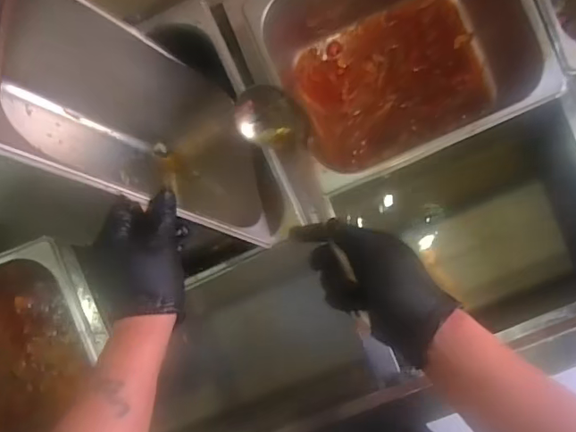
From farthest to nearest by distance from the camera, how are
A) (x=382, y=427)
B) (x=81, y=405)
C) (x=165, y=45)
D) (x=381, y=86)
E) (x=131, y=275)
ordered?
(x=382, y=427) → (x=381, y=86) → (x=165, y=45) → (x=131, y=275) → (x=81, y=405)

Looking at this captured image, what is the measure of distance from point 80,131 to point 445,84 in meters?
0.505

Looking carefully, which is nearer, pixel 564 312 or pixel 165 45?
pixel 564 312

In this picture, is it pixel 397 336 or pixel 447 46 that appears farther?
pixel 447 46

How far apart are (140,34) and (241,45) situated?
12.5cm

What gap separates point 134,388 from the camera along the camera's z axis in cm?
41.3

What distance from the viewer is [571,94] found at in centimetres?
56.2

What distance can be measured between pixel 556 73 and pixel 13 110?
2.104 ft

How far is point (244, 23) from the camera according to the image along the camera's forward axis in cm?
63.5

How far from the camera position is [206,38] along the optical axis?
638mm

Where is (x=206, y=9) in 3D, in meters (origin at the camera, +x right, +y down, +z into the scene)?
(-0.095, -0.247, 0.640)

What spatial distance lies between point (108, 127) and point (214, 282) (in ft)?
0.864

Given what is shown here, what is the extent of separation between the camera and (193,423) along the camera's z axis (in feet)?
2.403

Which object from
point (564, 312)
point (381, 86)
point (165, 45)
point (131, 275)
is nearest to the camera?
point (131, 275)

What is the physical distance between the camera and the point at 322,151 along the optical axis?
74.7 cm

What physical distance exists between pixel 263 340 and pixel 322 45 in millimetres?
445

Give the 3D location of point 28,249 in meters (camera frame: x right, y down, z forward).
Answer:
(-0.332, 0.046, 0.679)

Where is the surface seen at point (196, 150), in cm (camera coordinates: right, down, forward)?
(-13.2, -9.4, 76.8)

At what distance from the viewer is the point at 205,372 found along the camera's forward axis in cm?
75.4

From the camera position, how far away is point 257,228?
62.1 cm

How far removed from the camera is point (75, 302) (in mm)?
667

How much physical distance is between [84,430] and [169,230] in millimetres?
190

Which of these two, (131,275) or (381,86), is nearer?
(131,275)
